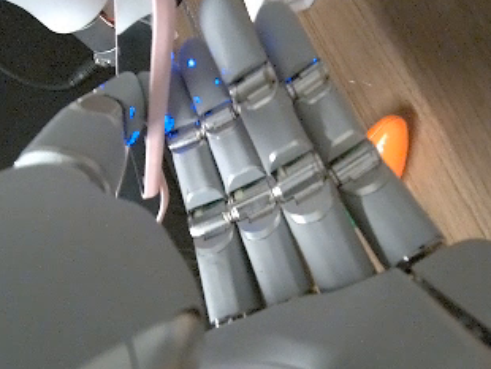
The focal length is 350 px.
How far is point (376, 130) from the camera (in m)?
0.228
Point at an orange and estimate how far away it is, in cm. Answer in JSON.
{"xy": [390, 143], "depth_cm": 22.5}
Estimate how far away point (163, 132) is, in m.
0.117
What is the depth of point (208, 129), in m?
0.112
